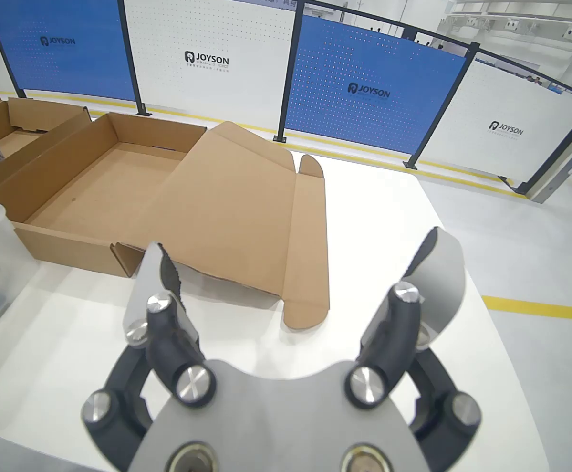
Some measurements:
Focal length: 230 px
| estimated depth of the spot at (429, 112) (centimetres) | 209.8 |
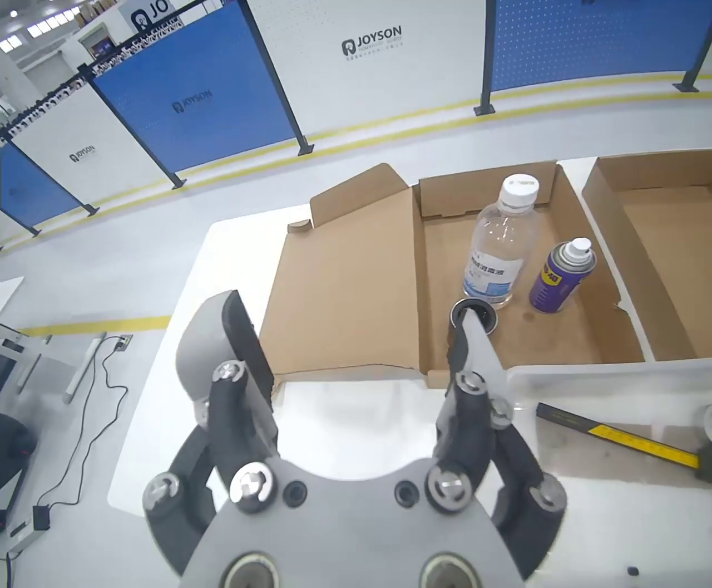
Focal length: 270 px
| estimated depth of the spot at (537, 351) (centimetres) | 32.5 |
